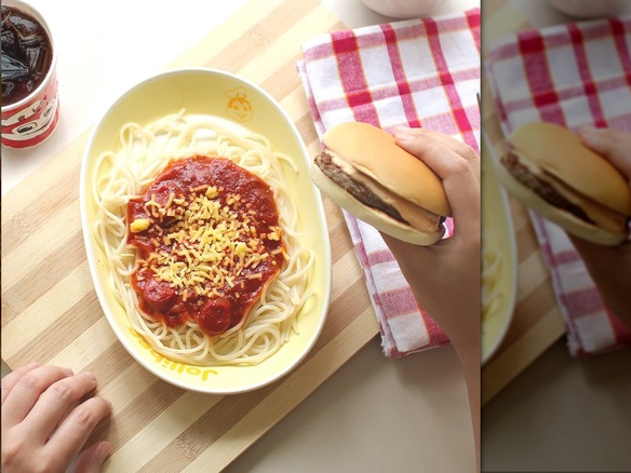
> how wide would u say the spaghetti @ column 209, row 199 is
In mm, please. Answer in JSON.
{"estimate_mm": 156}
> how wide the white oval plate @ column 304, row 194 is (mm)? Answer in JSON.
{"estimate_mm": 181}
> Which is the more distant of the burger @ column 380, row 183 and the spaghetti @ column 209, row 199? Answer in JSON.
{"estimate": "spaghetti"}
> How long would the burger @ column 380, row 183 be if I held it up to a ruler (mm)? Answer in JSON.
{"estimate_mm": 100}
